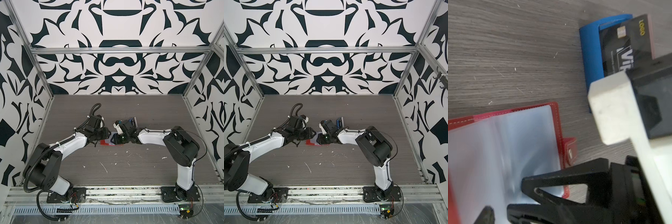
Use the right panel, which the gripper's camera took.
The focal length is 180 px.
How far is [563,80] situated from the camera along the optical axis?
0.221 metres

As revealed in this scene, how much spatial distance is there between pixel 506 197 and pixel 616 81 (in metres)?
0.135

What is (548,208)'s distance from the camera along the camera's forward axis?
121 mm

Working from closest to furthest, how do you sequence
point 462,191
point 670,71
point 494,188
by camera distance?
1. point 670,71
2. point 462,191
3. point 494,188

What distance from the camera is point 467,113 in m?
0.140

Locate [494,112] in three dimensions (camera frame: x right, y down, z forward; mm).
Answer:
(-60, 0, 157)

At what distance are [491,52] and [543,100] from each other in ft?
0.233

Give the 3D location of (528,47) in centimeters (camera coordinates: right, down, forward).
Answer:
(-3.4, -6.4, 18.8)

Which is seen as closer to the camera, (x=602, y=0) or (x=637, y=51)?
(x=637, y=51)

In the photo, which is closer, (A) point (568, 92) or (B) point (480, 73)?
(B) point (480, 73)

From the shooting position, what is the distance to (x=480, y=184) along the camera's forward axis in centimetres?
14.4

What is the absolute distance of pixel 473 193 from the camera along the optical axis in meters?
0.138

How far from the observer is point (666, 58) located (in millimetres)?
100

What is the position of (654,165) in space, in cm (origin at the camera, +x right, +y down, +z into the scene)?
(4.4, 2.4, 9.8)

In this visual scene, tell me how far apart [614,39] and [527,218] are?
0.207 m

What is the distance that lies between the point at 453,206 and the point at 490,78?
0.106m

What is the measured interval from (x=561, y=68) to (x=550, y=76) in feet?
0.068

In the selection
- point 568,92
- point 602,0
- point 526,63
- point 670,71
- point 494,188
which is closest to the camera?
point 670,71

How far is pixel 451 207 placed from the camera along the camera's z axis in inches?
4.93

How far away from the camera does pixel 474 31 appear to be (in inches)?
5.86

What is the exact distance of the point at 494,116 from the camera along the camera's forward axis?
0.156 metres

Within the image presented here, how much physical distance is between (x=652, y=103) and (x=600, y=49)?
0.519ft

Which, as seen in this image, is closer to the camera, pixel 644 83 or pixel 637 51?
pixel 644 83
